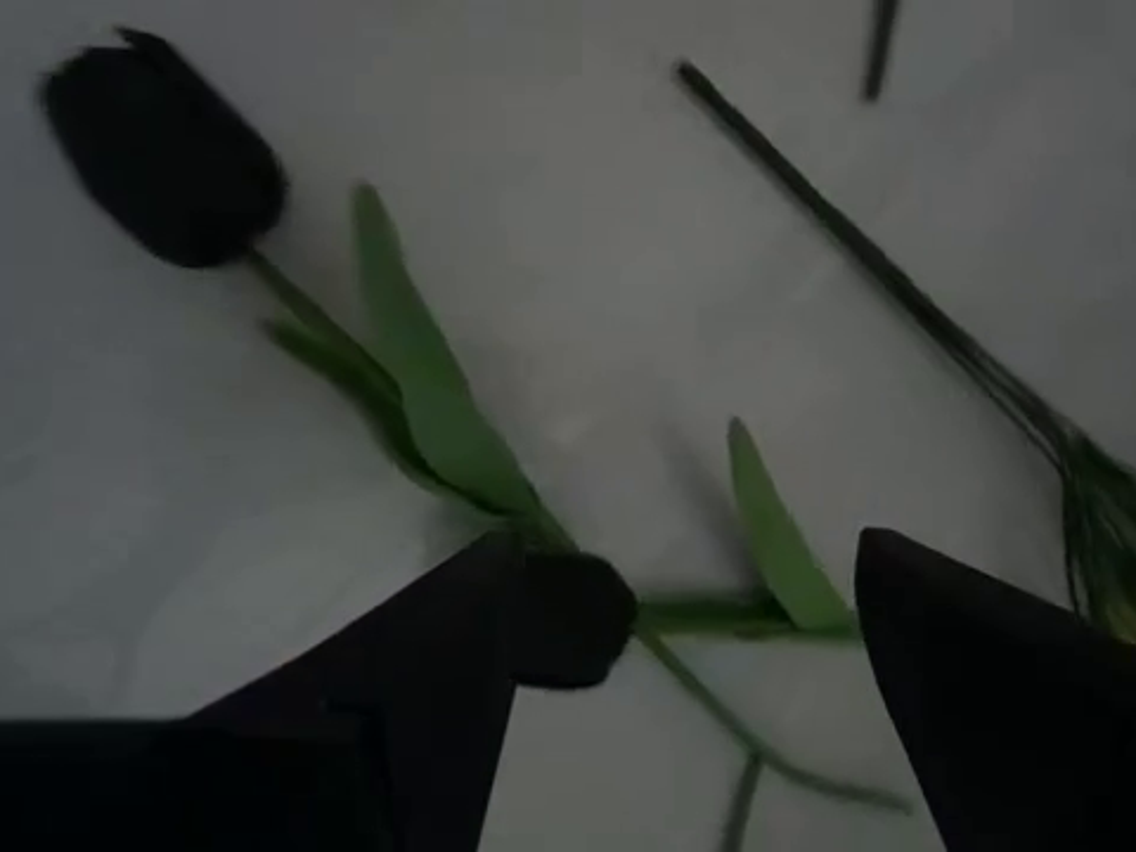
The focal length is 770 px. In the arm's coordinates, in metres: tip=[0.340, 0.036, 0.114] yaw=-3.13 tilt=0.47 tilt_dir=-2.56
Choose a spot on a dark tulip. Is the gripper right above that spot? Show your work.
Dark tulip: pixel (181, 173)
Going straight down, the gripper lands at: (521, 473)
Error right in the image ~ -0.073 m
Error up in the image ~ 0.068 m
Image right, in the arm's axes = (cos(yaw), sin(yaw)) = (cos(-3.13), sin(-3.13)) = (-1.000, -0.012)
Image up, in the arm's axes = (-sin(yaw), cos(yaw)) = (0.012, -1.000)
Move = error right * image right + error up * image up = -0.073 * (-1.000, -0.012) + 0.068 * (0.012, -1.000) = (0.074, -0.067) m
New position = tip + move = (0.340, 0.036) + (0.074, -0.067) = (0.414, -0.031) m
Length of the move = sqrt(0.074**2 + (-0.067)**2) = 0.100 m
Lined up (within 0.02 m)? 0.100 >= 0.02, so no
